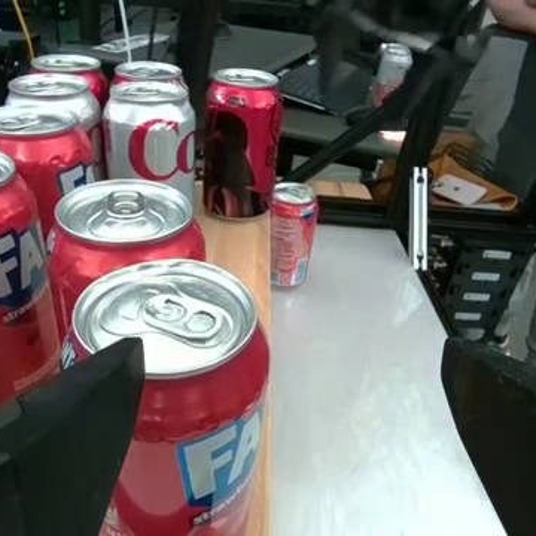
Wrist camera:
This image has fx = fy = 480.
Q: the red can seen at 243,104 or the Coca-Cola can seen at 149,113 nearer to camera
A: The Coca-Cola can
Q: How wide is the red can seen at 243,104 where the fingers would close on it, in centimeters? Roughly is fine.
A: About 6 cm
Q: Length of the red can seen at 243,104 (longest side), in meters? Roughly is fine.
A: About 0.13 m
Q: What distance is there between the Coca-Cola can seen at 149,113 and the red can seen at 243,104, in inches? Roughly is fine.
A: About 4 in
